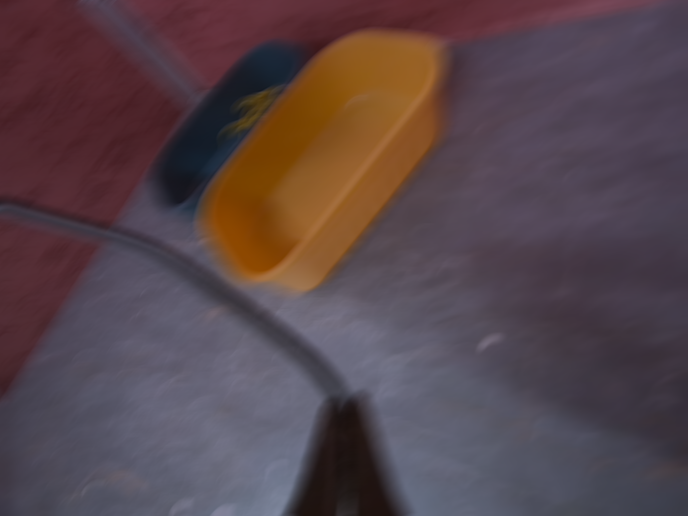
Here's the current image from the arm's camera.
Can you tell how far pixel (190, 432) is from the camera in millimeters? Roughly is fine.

278

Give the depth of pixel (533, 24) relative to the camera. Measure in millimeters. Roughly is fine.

282

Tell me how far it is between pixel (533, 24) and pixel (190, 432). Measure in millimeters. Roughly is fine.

498

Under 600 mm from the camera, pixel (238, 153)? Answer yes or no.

Yes

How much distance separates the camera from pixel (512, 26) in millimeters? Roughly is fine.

296

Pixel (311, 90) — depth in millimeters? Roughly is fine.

321

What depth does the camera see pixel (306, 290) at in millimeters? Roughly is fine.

263

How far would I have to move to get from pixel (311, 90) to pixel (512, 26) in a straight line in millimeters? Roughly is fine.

216

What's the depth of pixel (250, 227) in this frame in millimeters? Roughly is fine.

334

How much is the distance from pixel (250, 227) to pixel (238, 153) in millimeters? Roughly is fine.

77

